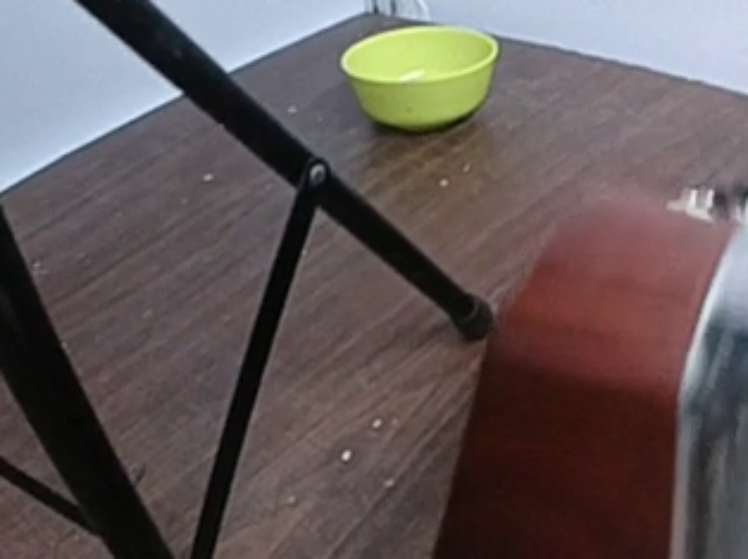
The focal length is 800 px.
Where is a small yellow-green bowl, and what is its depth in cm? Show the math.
Position in the image: (410, 58)
Edges: (351, 79), (491, 79)
Span in the image = 491 - 351 = 140 px
Physical span ~ 9.8 cm
Depth = focal length * physical span / span in the image = 800 * 9.8 / 140 = 56.0 cm
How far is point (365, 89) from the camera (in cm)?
53.7
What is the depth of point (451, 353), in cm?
38.7
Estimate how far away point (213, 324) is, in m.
0.412
